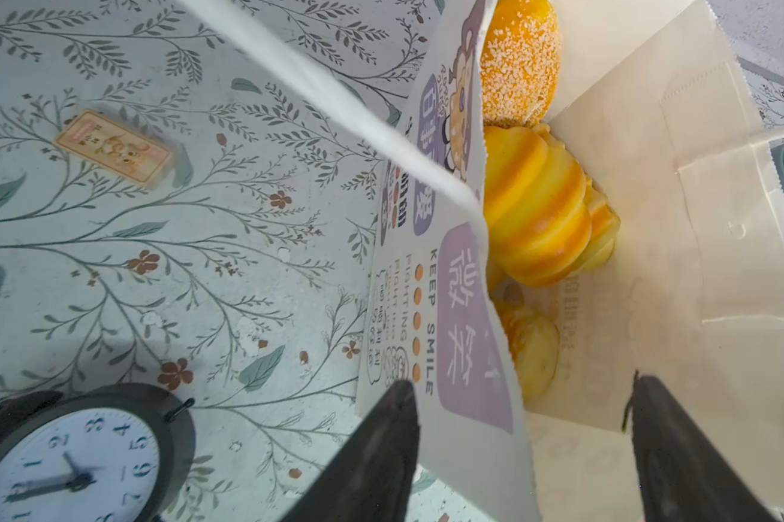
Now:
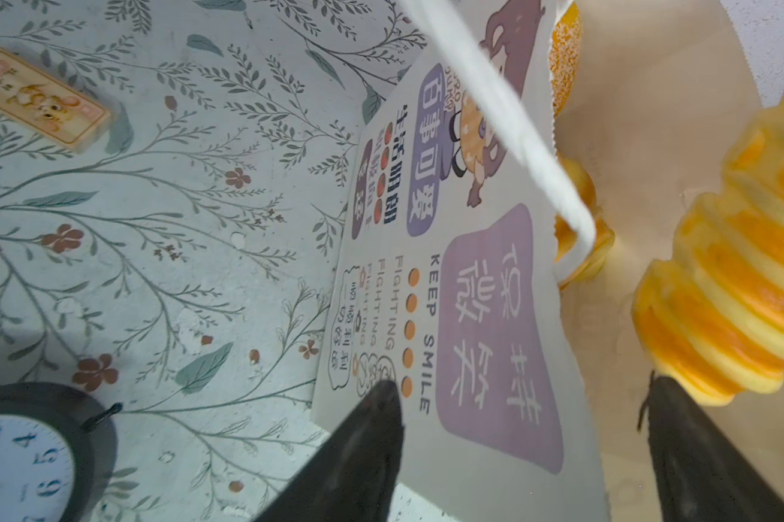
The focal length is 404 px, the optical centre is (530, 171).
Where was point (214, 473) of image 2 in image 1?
[275, 461]
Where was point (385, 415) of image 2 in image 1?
on the gripper
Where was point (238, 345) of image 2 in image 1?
[289, 347]
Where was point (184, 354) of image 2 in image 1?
[245, 357]
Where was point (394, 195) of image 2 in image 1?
[404, 200]
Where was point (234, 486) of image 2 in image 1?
[293, 473]
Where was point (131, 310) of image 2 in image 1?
[200, 320]
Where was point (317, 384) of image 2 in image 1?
[359, 380]
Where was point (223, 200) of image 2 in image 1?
[269, 220]
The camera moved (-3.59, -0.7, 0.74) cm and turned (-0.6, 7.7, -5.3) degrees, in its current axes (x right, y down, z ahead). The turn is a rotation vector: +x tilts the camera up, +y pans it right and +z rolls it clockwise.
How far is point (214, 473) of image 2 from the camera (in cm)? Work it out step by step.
In image 1: (275, 461)
Lens distortion: small, but non-square pixels can throw off triangulation
Depth: about 25.1 cm
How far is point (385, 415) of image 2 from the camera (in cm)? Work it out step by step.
In image 1: it moves with the camera, so can't triangulate
Depth: about 8.2 cm
